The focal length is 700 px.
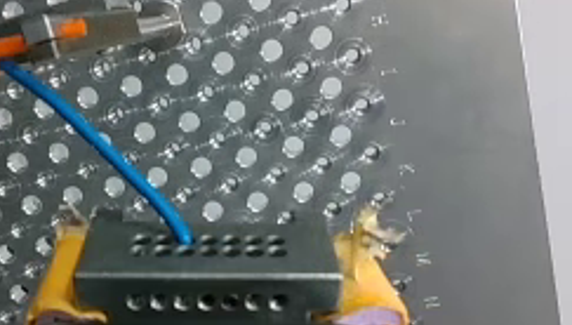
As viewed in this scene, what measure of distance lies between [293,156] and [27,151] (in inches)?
4.65

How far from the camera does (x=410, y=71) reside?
0.961ft

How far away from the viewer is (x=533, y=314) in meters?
0.316

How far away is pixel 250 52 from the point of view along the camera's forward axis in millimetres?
293

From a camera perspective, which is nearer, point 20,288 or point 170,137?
point 170,137

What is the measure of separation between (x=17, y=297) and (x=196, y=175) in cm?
10.8

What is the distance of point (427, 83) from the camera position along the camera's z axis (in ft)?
0.963

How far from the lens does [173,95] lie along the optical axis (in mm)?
297

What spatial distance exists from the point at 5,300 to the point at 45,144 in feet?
0.264

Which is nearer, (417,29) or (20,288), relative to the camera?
(417,29)

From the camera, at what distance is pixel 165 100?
29.8 cm

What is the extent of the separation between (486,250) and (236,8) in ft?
0.479

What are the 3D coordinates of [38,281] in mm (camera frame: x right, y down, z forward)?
(-116, 56, 318)

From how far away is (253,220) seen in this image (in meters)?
0.310

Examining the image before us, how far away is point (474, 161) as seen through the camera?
0.300 m

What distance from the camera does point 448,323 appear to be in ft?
1.041

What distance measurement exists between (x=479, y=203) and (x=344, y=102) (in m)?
0.070

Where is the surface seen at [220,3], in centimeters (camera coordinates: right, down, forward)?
(-2.7, -6.4, 28.8)

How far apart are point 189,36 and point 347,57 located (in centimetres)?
6.5

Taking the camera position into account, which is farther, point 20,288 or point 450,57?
point 20,288

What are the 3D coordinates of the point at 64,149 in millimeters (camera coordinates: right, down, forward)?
(-97, -6, 304)
